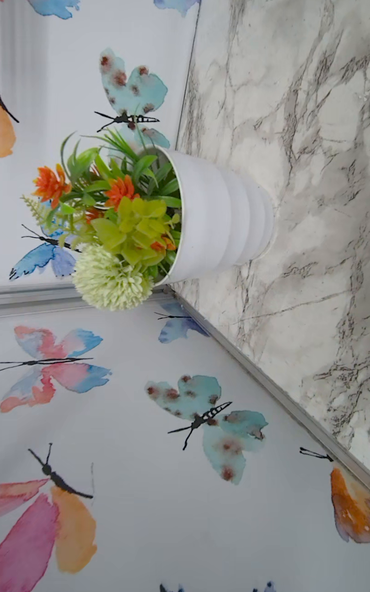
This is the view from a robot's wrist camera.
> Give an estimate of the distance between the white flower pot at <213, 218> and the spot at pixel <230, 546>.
27.5 cm
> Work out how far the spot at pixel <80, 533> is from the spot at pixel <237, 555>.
12.1 cm
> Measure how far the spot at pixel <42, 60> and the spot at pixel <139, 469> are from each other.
46.2 cm
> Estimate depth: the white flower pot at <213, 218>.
25.2 cm
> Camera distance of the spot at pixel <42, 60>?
35.8 cm
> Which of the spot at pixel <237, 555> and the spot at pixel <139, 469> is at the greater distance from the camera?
the spot at pixel <139, 469>
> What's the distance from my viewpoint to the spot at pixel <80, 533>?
26.4 cm
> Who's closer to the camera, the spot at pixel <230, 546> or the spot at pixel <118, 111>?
the spot at pixel <230, 546>
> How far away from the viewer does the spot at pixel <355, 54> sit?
21.9 cm
